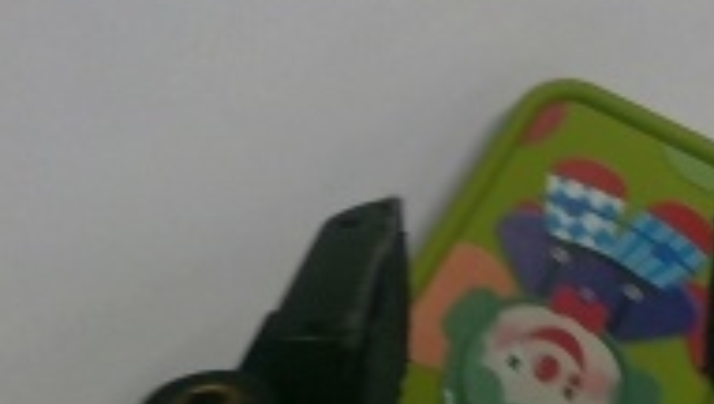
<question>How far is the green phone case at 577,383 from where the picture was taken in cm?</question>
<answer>16 cm</answer>
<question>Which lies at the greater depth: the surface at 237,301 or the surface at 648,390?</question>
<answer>the surface at 237,301</answer>
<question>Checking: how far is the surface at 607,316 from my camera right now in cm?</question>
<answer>17 cm</answer>
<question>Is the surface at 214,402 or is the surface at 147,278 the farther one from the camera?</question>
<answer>the surface at 147,278</answer>
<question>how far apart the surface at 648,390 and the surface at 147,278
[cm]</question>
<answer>11 cm</answer>
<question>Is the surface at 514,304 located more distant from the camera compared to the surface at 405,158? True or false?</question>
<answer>false</answer>
